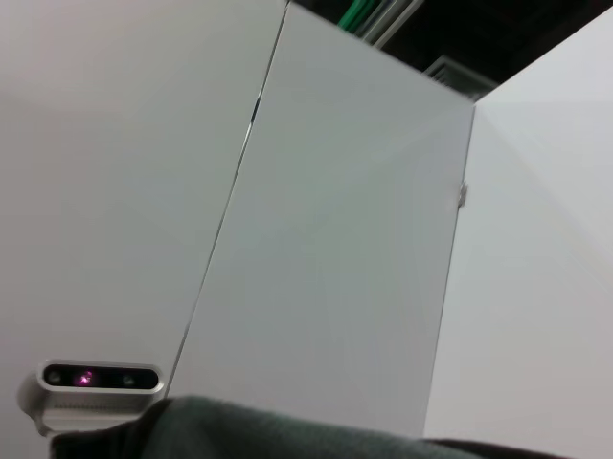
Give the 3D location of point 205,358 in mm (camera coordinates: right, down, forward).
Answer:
(-146, 173, 790)

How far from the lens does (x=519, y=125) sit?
3.320 ft

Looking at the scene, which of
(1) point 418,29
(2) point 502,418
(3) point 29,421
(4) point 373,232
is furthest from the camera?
(1) point 418,29

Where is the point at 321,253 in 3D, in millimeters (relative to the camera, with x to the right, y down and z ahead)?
(13, 36, 909)

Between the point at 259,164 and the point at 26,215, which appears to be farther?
the point at 259,164

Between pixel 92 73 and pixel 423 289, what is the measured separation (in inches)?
24.18

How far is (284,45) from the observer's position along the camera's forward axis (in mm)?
961

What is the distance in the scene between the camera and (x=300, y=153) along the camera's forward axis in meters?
0.930

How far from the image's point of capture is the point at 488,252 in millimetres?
963

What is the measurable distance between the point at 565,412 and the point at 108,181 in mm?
653

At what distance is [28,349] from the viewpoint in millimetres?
697

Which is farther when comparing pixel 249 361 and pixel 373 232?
pixel 373 232

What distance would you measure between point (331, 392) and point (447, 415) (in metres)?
0.187

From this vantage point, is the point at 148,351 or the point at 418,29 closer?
the point at 148,351

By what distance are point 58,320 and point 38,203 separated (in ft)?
0.493

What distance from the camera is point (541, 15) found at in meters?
3.046

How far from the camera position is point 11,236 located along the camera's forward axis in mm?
714

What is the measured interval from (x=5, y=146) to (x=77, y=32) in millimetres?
194

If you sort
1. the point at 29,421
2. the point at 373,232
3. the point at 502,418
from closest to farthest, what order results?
the point at 29,421
the point at 502,418
the point at 373,232

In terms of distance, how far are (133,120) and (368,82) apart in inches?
16.64

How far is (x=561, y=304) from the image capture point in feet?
2.575

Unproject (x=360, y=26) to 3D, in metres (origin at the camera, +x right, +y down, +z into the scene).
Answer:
(0.222, -0.959, 2.728)

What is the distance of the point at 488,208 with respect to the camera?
100.5 centimetres
